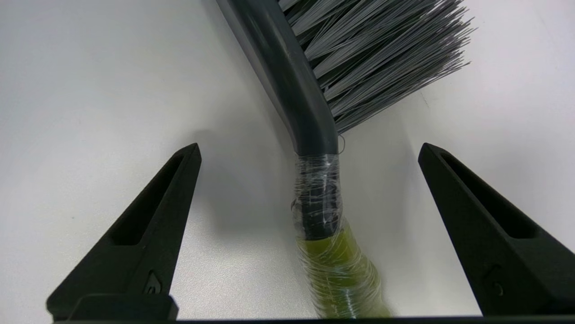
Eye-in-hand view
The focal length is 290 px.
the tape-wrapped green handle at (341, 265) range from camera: 10.7 centimeters
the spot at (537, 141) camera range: 14.3 centimeters
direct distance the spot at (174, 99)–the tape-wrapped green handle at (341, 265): 9.9 centimeters
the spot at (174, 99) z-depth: 12.8 centimeters
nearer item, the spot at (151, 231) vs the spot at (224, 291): the spot at (151, 231)
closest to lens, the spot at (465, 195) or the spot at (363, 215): the spot at (465, 195)
